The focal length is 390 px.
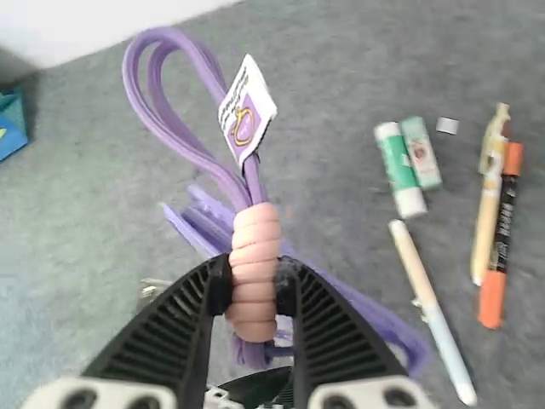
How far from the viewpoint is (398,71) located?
333mm

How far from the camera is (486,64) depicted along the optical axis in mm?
307

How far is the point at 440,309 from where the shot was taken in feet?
0.965

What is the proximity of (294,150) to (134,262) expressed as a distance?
0.638 feet

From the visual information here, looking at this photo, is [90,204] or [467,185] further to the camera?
[90,204]

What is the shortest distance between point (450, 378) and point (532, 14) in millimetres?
282

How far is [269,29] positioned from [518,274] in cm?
31.4

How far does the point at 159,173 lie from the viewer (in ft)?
1.305

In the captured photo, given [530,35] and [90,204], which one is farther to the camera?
[90,204]

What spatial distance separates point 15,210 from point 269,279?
48.1 cm

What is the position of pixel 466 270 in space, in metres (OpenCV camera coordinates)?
(0.148, 0.052, 0.292)

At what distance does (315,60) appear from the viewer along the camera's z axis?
367mm

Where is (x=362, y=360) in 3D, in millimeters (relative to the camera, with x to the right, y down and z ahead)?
(21, 35, 85)

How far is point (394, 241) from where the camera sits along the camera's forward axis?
0.312 meters

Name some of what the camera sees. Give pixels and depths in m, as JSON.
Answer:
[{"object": "marker", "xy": [496, 246], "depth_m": 0.279}, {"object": "glue stick", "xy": [398, 170], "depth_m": 0.304}, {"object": "pink coil", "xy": [252, 239], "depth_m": 0.123}]

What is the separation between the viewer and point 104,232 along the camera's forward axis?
16.33 inches

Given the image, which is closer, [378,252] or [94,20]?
[378,252]

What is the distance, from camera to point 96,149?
0.443 meters
